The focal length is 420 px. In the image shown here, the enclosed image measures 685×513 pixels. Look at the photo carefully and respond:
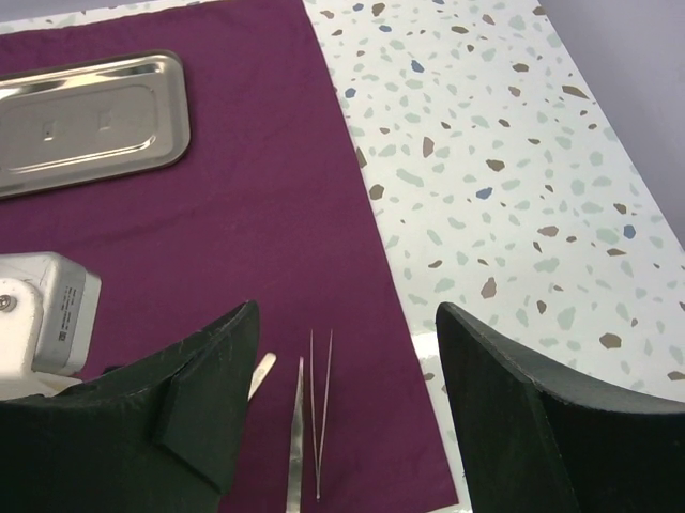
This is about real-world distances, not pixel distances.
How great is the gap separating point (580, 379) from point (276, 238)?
34.5 cm

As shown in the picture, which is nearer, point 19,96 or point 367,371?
point 367,371

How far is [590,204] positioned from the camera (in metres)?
0.421

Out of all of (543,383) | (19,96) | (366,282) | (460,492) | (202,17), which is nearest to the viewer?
(543,383)

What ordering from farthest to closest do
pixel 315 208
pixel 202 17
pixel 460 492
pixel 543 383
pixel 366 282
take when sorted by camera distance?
pixel 202 17
pixel 315 208
pixel 366 282
pixel 460 492
pixel 543 383

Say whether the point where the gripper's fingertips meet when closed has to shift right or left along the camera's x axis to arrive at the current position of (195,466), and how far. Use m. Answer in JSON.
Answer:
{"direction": "left", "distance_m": 0.032}

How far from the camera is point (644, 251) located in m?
0.401

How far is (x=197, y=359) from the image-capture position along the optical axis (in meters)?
0.092

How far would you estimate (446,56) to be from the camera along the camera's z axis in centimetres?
49.9

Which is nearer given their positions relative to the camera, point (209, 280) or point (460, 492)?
point (460, 492)

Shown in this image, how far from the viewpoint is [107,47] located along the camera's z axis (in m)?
0.499

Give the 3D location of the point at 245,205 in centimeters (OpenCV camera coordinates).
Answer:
(-10.4, -5.7, 41.6)

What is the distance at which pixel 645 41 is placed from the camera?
17.28 inches

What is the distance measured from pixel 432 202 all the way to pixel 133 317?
0.301m

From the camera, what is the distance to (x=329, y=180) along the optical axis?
427 millimetres

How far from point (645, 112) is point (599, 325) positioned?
0.250 meters

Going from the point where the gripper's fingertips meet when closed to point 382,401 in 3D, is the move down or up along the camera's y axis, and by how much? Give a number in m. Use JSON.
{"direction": "down", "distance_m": 0.096}

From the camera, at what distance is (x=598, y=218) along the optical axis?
0.415m

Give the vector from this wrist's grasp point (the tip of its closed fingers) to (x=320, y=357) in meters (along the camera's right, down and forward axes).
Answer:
(-0.025, 0.063, 0.210)

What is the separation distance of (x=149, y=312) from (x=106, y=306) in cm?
4.0

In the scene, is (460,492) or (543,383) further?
(460,492)

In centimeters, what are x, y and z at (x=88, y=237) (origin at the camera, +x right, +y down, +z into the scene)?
(-25.3, -2.4, 40.2)

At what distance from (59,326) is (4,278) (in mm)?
23

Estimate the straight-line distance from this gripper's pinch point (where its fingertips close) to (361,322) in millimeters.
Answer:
225

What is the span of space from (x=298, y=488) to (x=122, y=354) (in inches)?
7.36

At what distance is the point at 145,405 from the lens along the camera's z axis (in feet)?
0.221

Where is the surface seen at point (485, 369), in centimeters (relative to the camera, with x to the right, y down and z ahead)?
(3.1, 2.5, 9.7)
